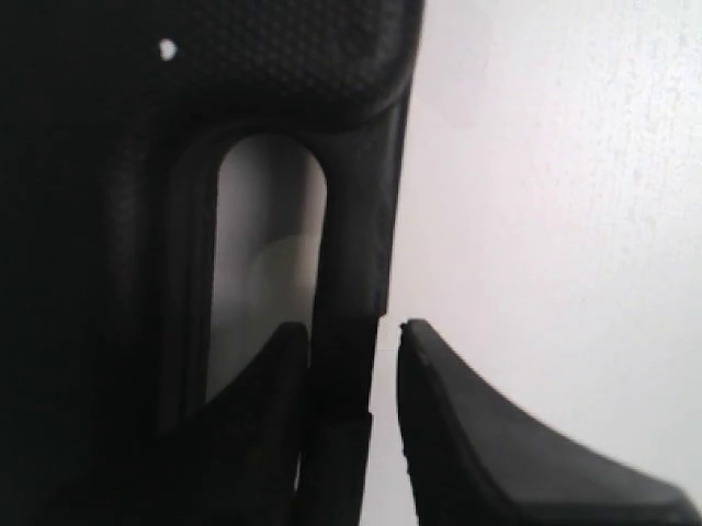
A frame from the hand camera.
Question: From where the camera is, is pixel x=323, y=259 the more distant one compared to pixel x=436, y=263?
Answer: No

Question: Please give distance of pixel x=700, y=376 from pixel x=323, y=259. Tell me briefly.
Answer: Best guess: 119 millimeters.

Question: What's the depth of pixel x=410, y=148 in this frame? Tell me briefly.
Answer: Somewhere near 137 millimeters.

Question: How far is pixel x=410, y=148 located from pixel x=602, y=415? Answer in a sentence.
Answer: I get 94 millimeters.

